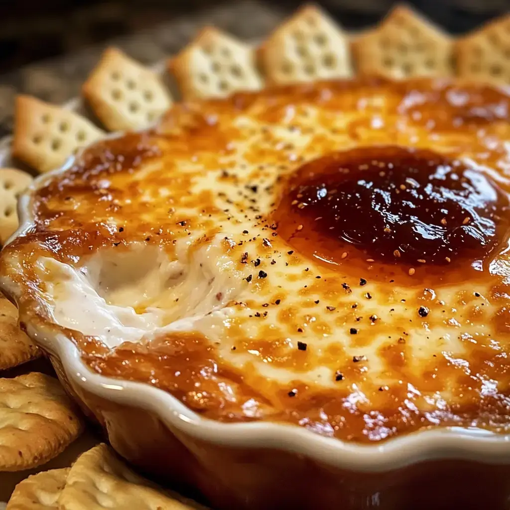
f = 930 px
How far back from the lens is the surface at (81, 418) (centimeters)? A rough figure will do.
31 centimetres
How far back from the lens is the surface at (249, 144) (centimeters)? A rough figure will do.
38 centimetres
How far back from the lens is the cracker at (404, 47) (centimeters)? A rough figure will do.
45 centimetres
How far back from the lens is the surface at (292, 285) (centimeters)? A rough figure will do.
31 centimetres
